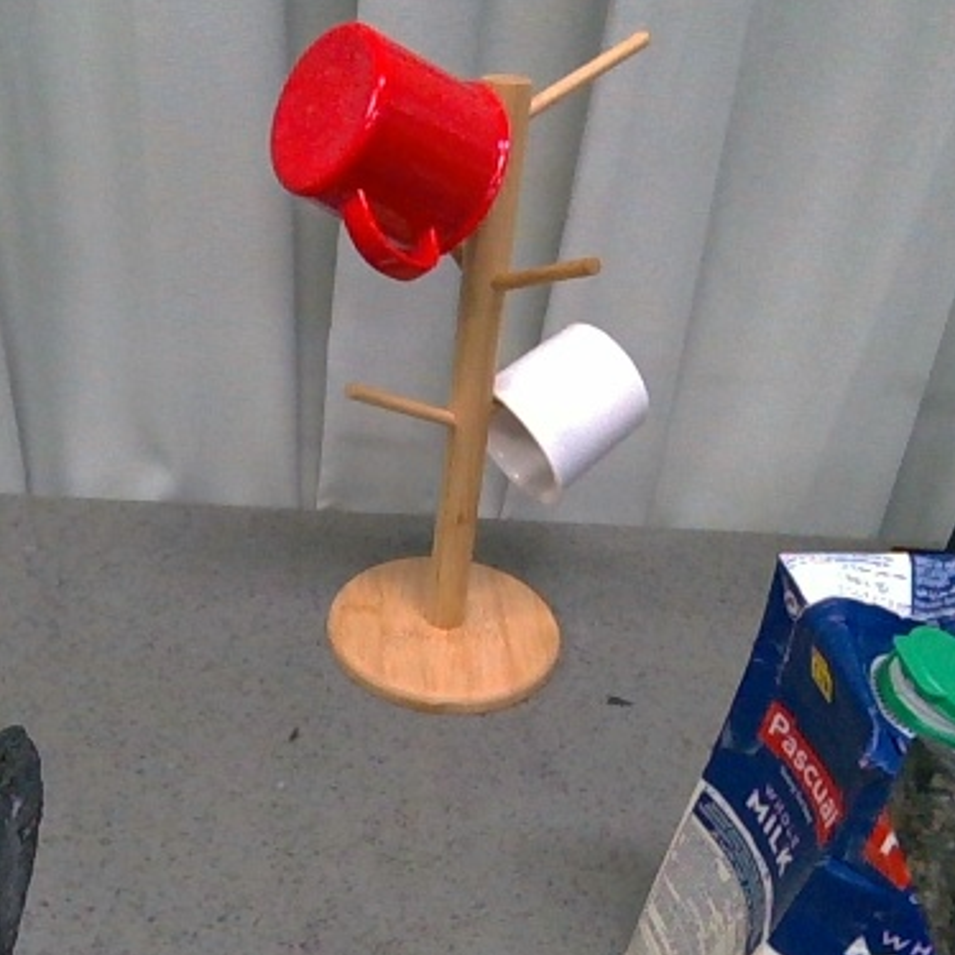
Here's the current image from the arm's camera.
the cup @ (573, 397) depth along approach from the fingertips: 39.3 centimeters
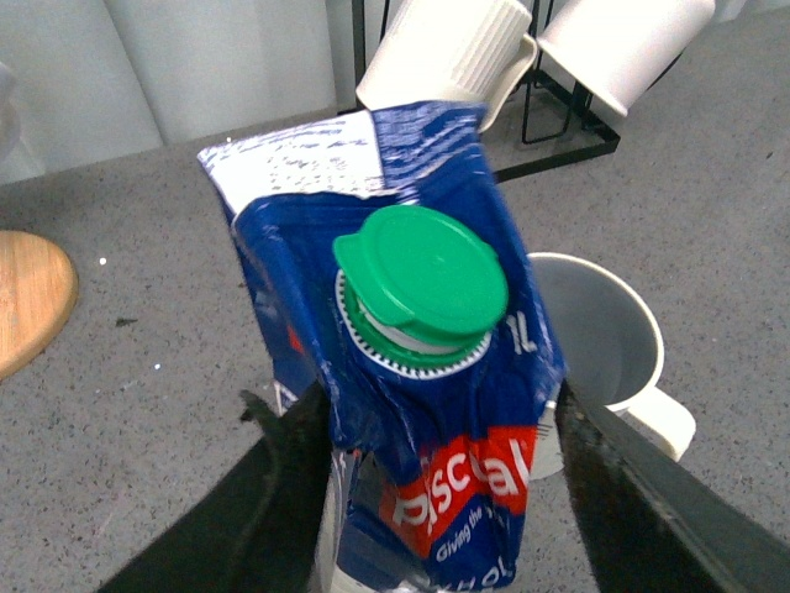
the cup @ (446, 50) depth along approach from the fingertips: 24.9 centimeters
